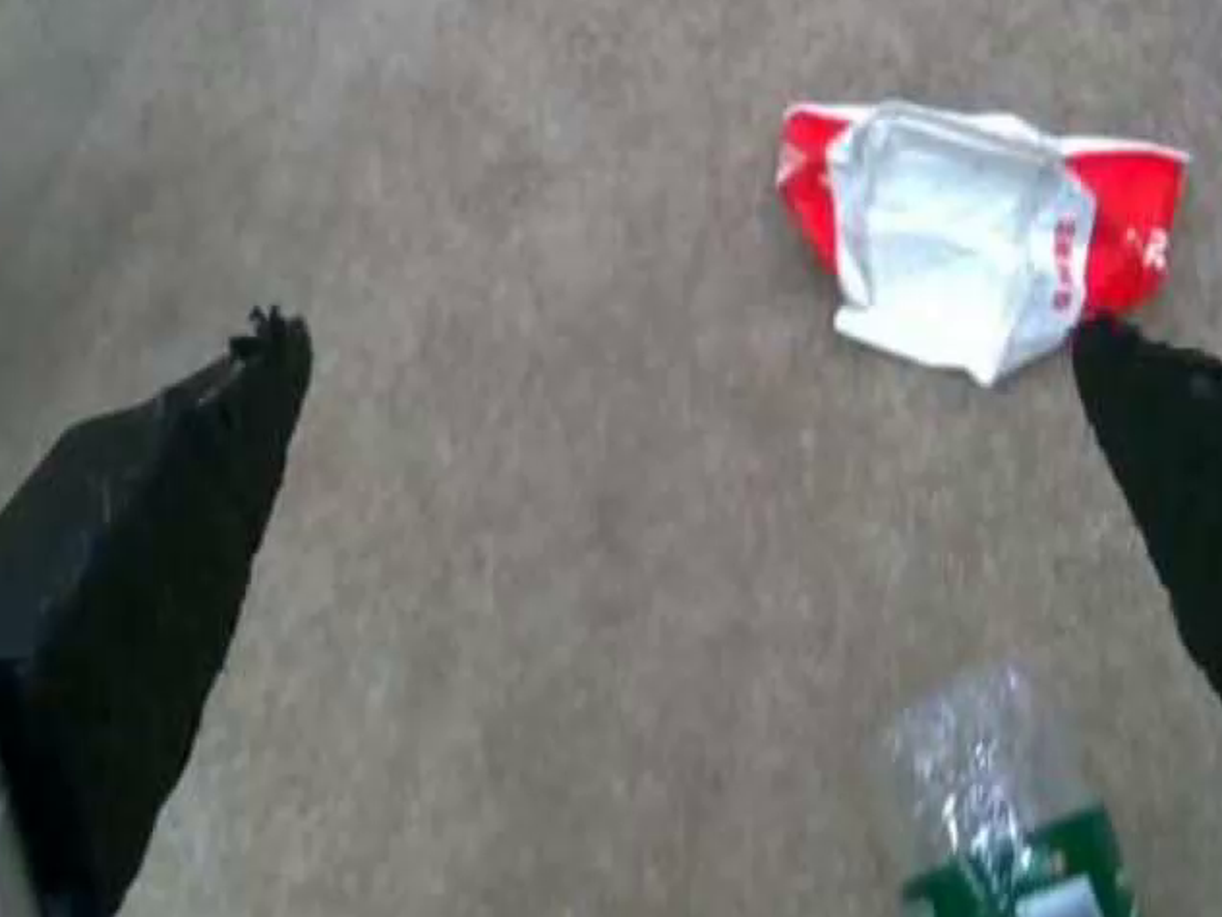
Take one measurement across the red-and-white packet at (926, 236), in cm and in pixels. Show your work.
Real span: about 14.3 cm
Edge pixels: (785, 208), (1162, 283)
Span in pixels = sqrt((1162 - 785)^2 + (283 - 208)^2) = 384 px
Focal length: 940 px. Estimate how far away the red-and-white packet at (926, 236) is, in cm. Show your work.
Distance from the camera = focal length * real span / span in pixels = 940 * 14.3 / 384 = 35.0 cm
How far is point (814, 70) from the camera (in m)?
0.461
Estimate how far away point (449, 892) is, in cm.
34.1
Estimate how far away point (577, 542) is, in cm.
38.6
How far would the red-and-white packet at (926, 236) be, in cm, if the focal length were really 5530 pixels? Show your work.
Distance from the camera = focal length * real span / span in pixels = 5530 * 14.3 / 384 = 205.9 cm
